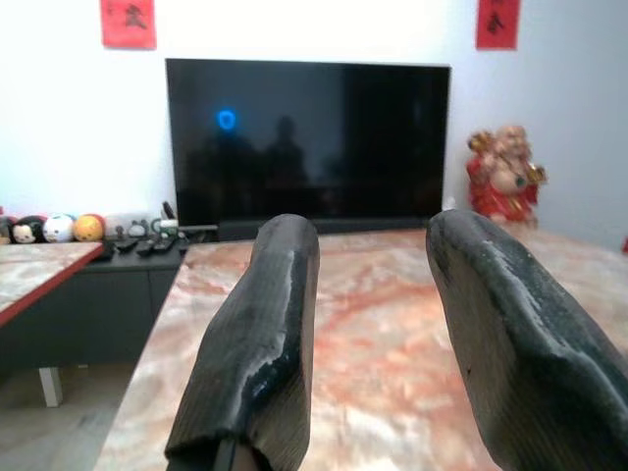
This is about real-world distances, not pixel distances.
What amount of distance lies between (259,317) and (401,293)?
57.0 centimetres

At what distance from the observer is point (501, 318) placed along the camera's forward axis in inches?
2.47

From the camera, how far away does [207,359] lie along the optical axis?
0.194 feet

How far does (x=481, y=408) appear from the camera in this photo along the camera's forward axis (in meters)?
0.074

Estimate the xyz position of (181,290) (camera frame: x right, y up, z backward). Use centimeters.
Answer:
(-21.5, -9.9, -64.2)

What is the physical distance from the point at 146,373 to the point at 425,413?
28.7 cm

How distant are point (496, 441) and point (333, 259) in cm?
71.5

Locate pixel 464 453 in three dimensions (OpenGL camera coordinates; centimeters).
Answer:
(11.8, -17.2, -29.7)

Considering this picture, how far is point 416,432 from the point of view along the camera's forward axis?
320 mm

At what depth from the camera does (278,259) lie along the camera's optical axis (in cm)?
7.3

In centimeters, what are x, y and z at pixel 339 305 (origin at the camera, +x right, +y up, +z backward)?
(4.0, -11.0, -57.0)

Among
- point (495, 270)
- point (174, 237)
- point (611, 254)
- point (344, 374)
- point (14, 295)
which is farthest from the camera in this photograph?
point (174, 237)

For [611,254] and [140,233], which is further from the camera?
[140,233]

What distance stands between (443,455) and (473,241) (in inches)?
11.22

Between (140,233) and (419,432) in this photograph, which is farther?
(140,233)

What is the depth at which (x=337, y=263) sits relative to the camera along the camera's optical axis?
762mm

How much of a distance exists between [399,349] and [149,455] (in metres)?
0.273

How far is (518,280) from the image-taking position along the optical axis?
2.57 inches

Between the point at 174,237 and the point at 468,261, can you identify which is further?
the point at 174,237

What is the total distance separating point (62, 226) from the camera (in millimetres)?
1504

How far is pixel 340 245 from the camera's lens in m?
0.888

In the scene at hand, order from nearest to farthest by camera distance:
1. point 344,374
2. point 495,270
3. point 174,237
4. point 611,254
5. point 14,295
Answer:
point 495,270 → point 344,374 → point 14,295 → point 611,254 → point 174,237

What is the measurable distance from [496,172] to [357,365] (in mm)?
1413
